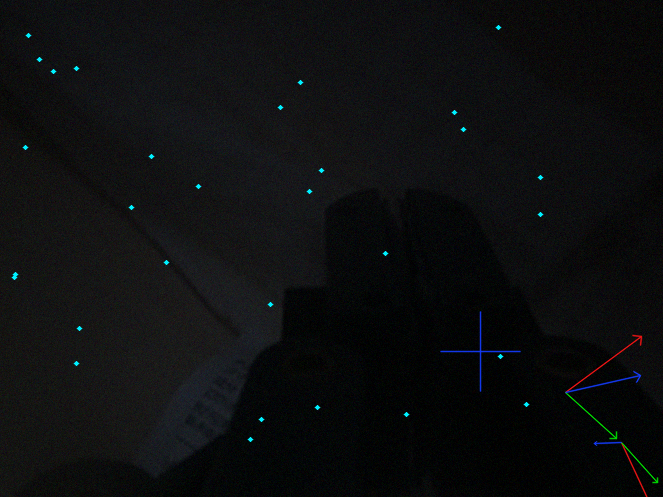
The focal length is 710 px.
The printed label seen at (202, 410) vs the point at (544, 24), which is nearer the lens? the printed label seen at (202, 410)
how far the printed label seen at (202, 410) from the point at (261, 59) 7 centimetres
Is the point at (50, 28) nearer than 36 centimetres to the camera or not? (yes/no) yes
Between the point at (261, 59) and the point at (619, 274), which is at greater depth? the point at (261, 59)
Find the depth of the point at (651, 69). 13 centimetres
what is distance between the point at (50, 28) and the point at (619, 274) 12 centimetres
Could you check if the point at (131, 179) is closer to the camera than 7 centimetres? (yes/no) no
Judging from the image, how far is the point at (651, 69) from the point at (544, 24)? 2 centimetres
